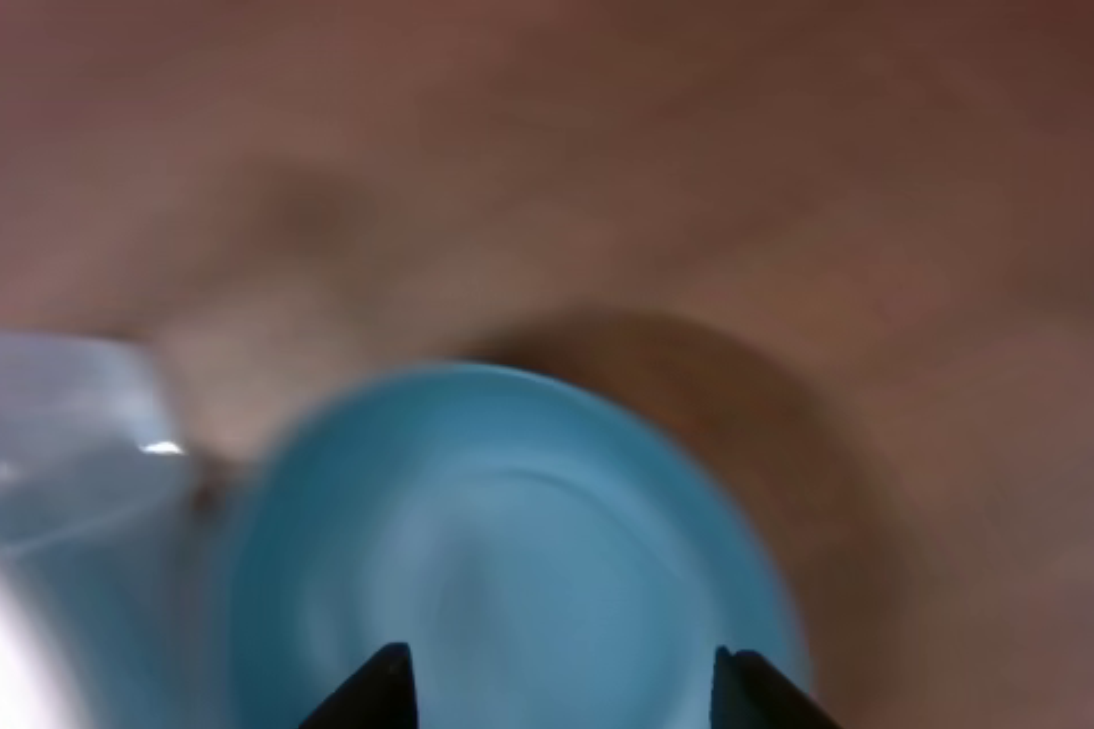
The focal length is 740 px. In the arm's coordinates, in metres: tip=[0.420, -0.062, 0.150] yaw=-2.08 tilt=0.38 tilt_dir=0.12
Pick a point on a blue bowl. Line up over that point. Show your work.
Blue bowl: at (482, 522)
Spot straight below the gripper: (695, 451)
Error right in the image ≈ -0.078 m
Error up in the image ≈ -0.031 m
Image right, in the arm's axes = (cos(yaw), sin(yaw)) = (cos(-2.08), sin(-2.08)) = (-0.487, -0.873)
Image up, in the arm's axes = (-sin(yaw), cos(yaw)) = (0.873, -0.487)
Move = error right × image right + error up × image up = -0.078 × (-0.487, -0.873) + (-0.031) × (0.873, -0.487) = (0.011, 0.083) m
New position = tip + move = (0.420, -0.062) + (0.011, 0.083) = (0.431, 0.021) m
Length of the move = √(0.011² + 0.083²) = 0.084 m
Lined up before the move (within 0.02 m)? 0.084 ≥ 0.02, so no
